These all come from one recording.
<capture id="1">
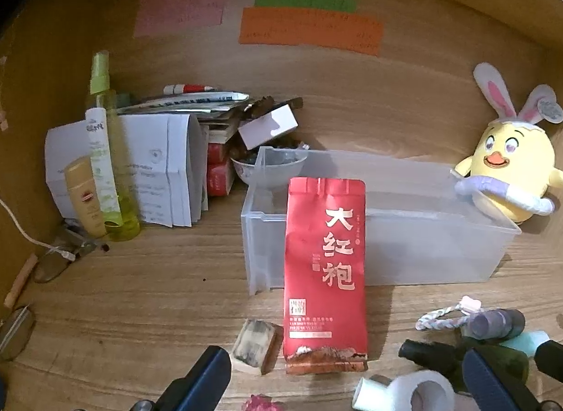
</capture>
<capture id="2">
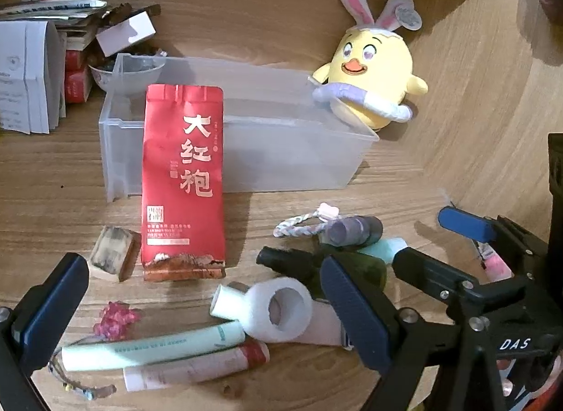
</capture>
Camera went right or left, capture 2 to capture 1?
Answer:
left
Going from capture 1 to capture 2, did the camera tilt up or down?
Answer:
down
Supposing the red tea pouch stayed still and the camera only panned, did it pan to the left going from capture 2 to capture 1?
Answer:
yes
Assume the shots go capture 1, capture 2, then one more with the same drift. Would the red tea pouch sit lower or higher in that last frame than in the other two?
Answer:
higher
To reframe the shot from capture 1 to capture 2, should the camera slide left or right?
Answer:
right
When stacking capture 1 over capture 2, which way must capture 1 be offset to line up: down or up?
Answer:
up
